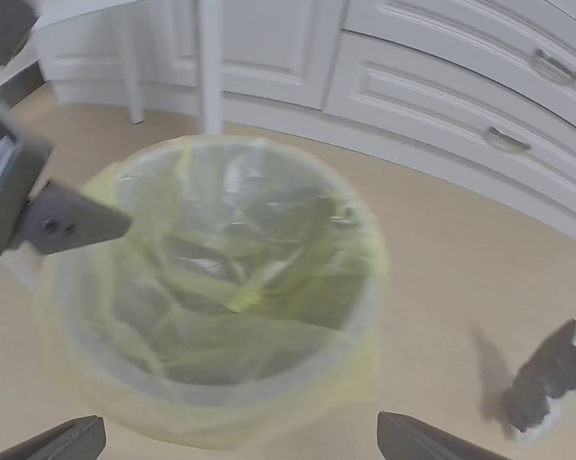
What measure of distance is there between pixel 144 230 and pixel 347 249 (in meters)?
0.175

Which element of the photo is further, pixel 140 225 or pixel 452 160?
pixel 452 160

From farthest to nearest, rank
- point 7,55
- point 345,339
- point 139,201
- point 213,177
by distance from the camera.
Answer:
1. point 213,177
2. point 139,201
3. point 345,339
4. point 7,55

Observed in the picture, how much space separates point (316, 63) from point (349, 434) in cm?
64.0

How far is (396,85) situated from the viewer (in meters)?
0.569

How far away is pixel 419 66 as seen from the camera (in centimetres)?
52.8

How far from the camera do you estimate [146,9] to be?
0.521m

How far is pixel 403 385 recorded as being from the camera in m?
0.385

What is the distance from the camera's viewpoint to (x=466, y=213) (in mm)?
648

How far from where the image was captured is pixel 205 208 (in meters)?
0.272

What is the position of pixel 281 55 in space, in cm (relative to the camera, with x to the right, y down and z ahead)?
(-0.3, -35.6, 57.3)

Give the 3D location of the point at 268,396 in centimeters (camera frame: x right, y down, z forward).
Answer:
(-0.8, 8.7, 14.1)

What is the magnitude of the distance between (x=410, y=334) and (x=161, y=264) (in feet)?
1.248

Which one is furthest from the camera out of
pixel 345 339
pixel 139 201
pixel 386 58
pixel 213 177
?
pixel 386 58

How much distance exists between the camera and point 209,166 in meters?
0.264

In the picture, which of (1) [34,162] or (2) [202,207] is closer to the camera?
(1) [34,162]

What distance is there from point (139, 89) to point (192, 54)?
191 millimetres

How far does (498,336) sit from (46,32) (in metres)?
1.225

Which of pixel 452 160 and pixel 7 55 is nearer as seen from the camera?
pixel 7 55

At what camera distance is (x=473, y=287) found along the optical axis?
1.698 feet

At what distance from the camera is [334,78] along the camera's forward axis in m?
0.589

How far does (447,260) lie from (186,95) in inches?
26.95

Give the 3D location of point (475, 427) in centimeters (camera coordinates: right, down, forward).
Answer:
(29.5, 27.8, 35.5)
